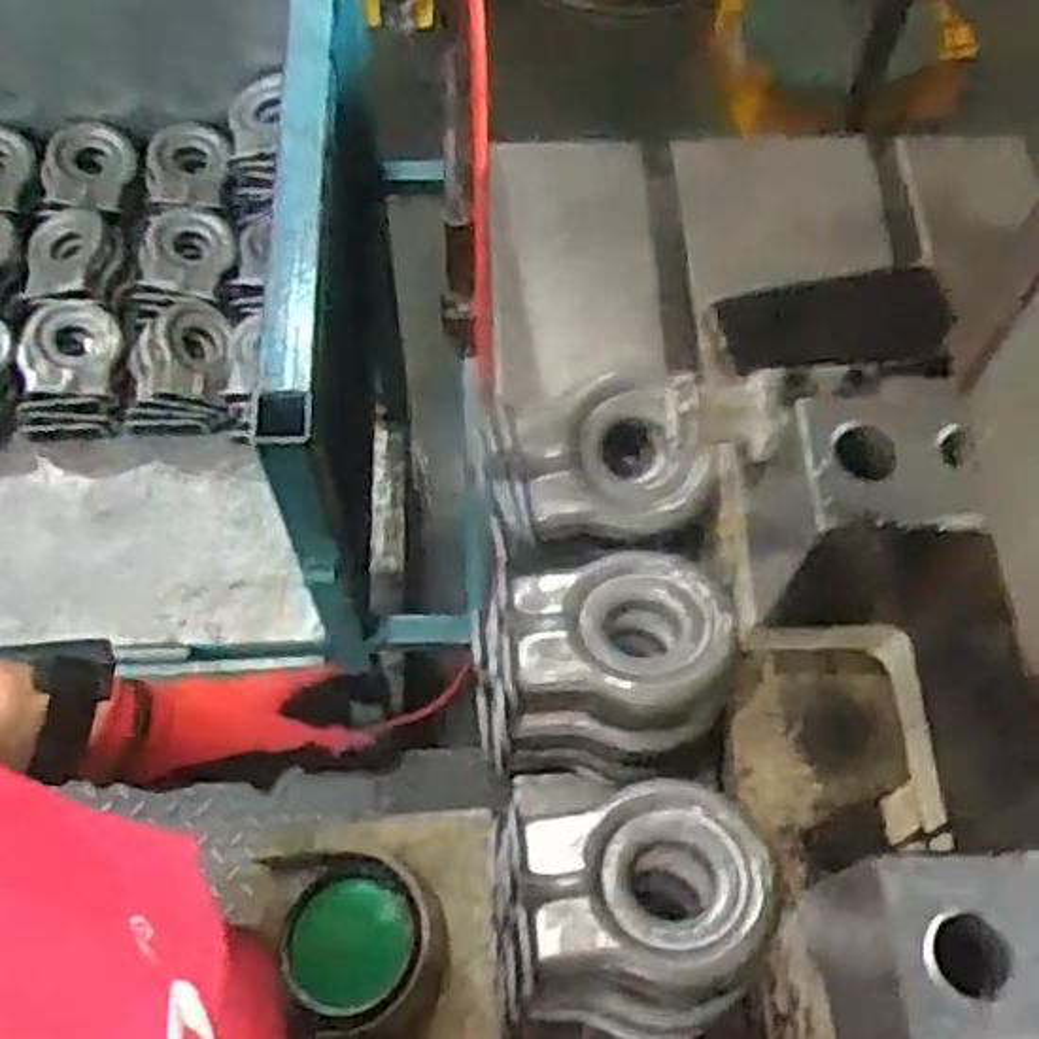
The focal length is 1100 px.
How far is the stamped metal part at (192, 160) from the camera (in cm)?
127.6
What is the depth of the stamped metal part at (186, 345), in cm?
115.9
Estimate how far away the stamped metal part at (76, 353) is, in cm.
113.9
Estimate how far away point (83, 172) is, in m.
1.254
